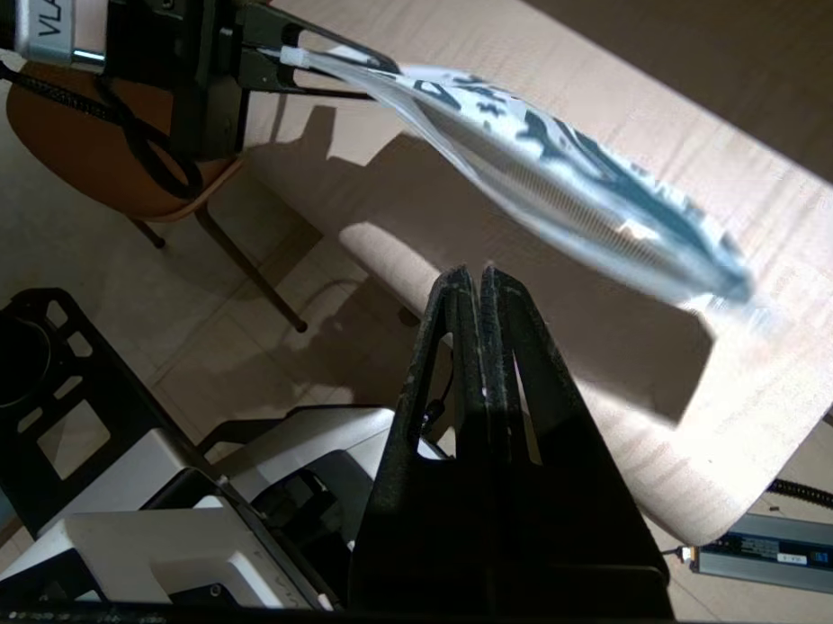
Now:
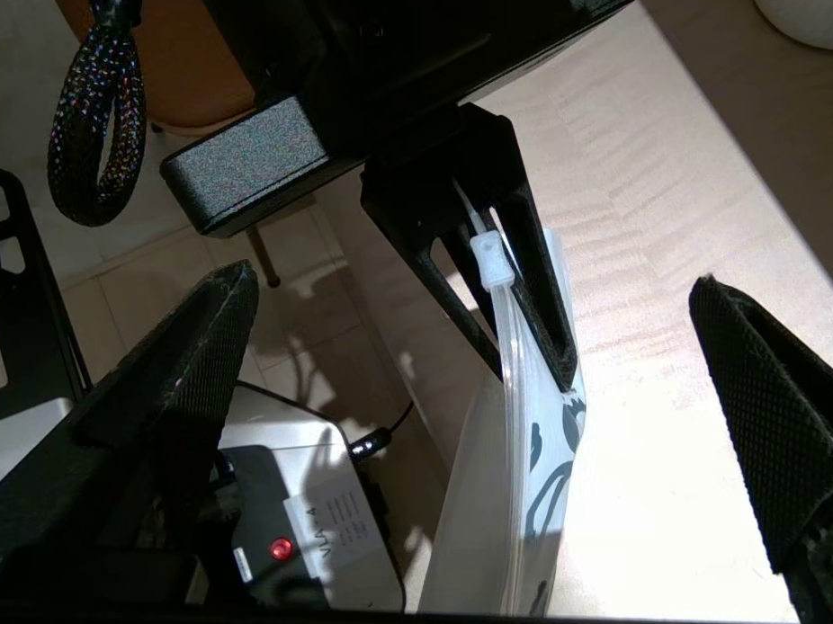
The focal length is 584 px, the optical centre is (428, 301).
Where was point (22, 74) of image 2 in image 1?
[38, 248]
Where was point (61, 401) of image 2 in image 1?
[154, 431]
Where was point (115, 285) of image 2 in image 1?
[175, 384]
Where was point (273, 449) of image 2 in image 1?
[347, 448]
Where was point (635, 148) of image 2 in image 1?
[470, 48]
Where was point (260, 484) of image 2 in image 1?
[348, 482]
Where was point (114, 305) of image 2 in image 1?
[180, 401]
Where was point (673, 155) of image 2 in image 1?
[499, 41]
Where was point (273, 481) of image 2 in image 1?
[358, 475]
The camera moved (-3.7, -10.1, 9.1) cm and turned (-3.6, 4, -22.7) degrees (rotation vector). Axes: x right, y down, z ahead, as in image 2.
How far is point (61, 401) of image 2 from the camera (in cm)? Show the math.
Same point in image 1: (154, 431)
Lens distortion: small
Corrected for the turn = (154, 431) rotated by (3.6, -4, 22.7) degrees = (82, 271)
Parallax in y = 271 − 401 = -130 px
Pixels from centre = 271 − 301 = -30 px
Depth = (focal length × move down − pixels from centre × move ahead) ÷ parallax = (584 × (-10.1) − (-30) × 9.1) ÷ (-130) = (-5898.4 − (-273)) ÷ (-130) = -5625.4 ÷ (-130) = 43.3 cm
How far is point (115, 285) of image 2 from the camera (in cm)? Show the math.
Same point in image 1: (175, 384)
Lens distortion: small
Corrected for the turn = (175, 384) rotated by (3.6, -4, 22.7) degrees = (121, 235)
Parallax in y = 235 − 285 = -50 px
Pixels from centre = 235 − 301 = -66 px
Depth = (focal length × move down − pixels from centre × move ahead) ÷ parallax = (584 × (-10.1) − (-66) × 9.1) ÷ (-50) = (-5898.4 − (-600.6)) ÷ (-50) = -5297.8 ÷ (-50) = 106.0 cm
